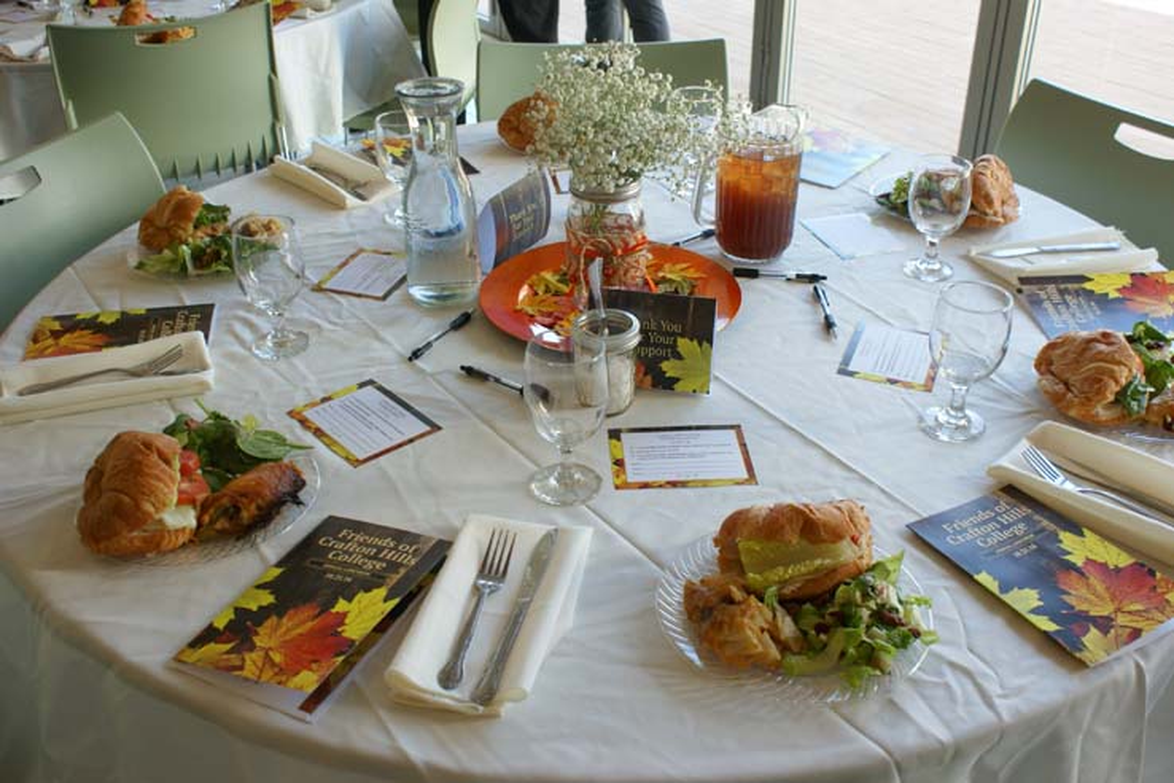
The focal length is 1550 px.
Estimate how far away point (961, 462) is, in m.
1.380
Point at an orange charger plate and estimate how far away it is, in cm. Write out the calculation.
Location: (551, 261)
Opposite edges: (481, 290), (735, 280)
Span in the image = sqrt((735 - 481)^2 + (290 - 280)^2) = 254 px
True span ≈ 27.4 cm
Depth = focal length * true span / span in the image = 1550 * 27.4 / 254 = 167.2 cm
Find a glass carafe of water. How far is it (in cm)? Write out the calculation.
Location: (438, 198)
Opposite edges: (428, 78), (446, 304)
Span in the image = sqrt((446 - 428)^2 + (304 - 78)^2) = 227 px
True span ≈ 23.8 cm
Depth = focal length * true span / span in the image = 1550 * 23.8 / 227 = 162.5 cm
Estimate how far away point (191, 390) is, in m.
1.483
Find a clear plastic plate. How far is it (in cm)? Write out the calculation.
Location: (767, 677)
Opposite edges: (656, 603), (910, 673)
Span in the image = sqrt((910 - 656)^2 + (673 - 603)^2) = 263 px
True span ≈ 19.9 cm
Depth = focal length * true span / span in the image = 1550 * 19.9 / 263 = 117.3 cm
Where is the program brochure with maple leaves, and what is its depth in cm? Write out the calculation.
Location: (314, 613)
Opposite edges: (218, 683), (428, 537)
Span in the image = sqrt((428 - 218)^2 + (683 - 537)^2) = 256 px
True span ≈ 19.7 cm
Depth = focal length * true span / span in the image = 1550 * 19.7 / 256 = 119.3 cm
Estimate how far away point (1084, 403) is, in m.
1.409
